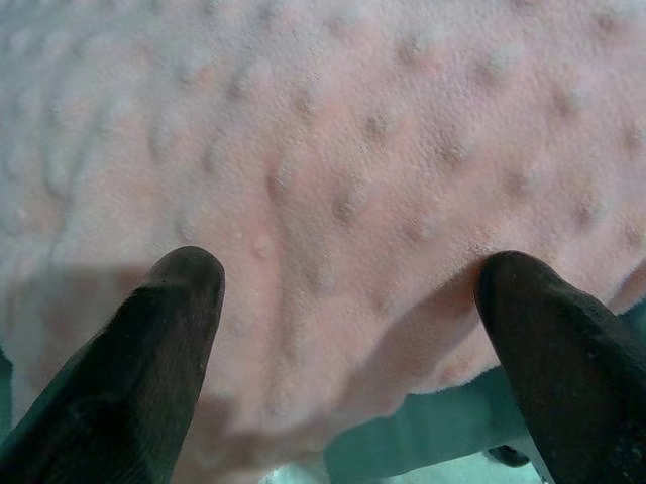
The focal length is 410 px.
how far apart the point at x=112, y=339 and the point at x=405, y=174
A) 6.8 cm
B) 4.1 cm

A

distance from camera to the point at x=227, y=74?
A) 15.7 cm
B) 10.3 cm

B

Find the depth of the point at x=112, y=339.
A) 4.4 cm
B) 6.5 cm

B

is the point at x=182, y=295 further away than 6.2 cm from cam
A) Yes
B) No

A

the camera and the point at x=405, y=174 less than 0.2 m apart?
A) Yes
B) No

A

